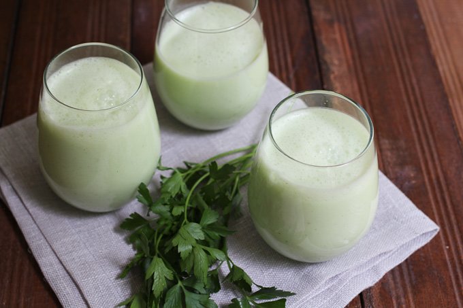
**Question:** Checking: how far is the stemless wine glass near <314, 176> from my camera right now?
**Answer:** Roughly 61.4 cm.

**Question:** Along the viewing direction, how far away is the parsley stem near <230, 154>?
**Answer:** Around 75.0 cm.

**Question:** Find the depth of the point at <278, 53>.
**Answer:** I'd estimate 87.2 cm.

